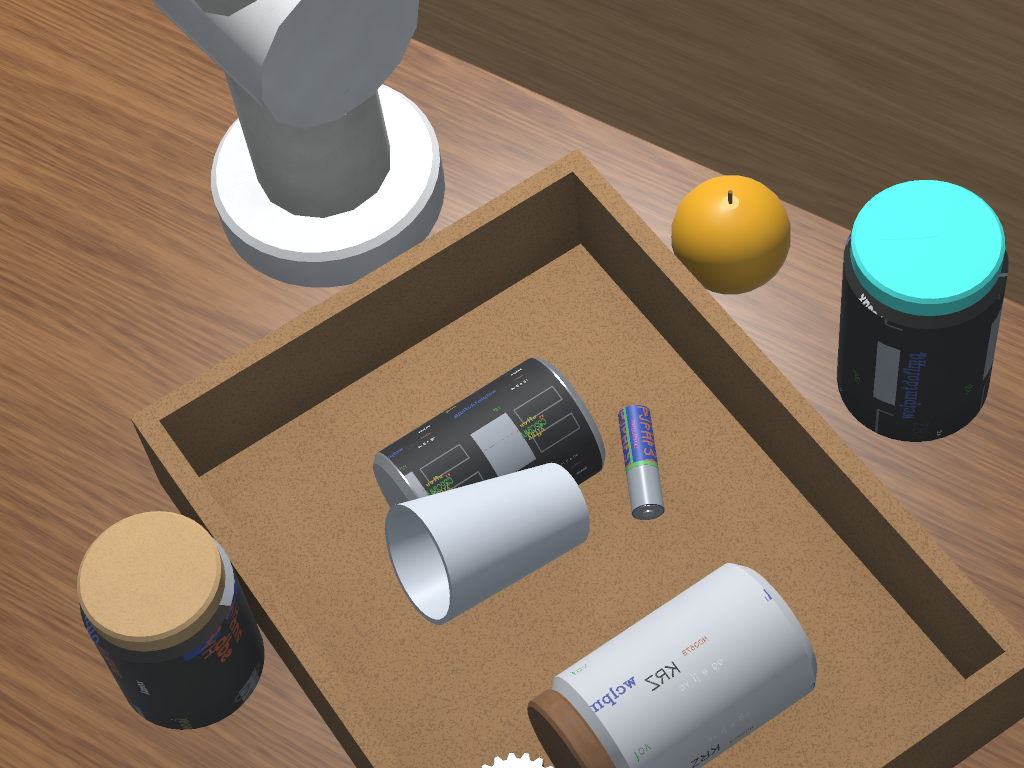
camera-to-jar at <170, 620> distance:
1.14 meters
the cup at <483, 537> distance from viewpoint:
1.15 meters
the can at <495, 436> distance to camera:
1.22 meters
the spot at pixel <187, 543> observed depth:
1.16 meters
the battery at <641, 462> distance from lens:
1.26 meters
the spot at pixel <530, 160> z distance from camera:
1.41 meters
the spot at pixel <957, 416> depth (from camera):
1.26 meters
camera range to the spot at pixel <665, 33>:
1.69 meters
